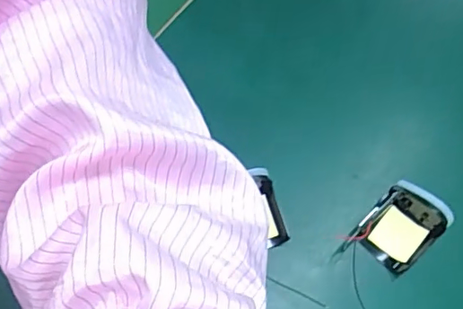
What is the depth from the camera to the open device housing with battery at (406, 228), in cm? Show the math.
Edge pixels: (435, 195), (376, 260)
True span parallel to the image plane ≈ 4.9 cm
Span in the image = √((435 - 376)² + (260 - 195)²) = 88 px
Focal length ≈ 540 px
Distance = focal length · true span / span in the image = 540 · 4.9 / 88 = 30.1 cm
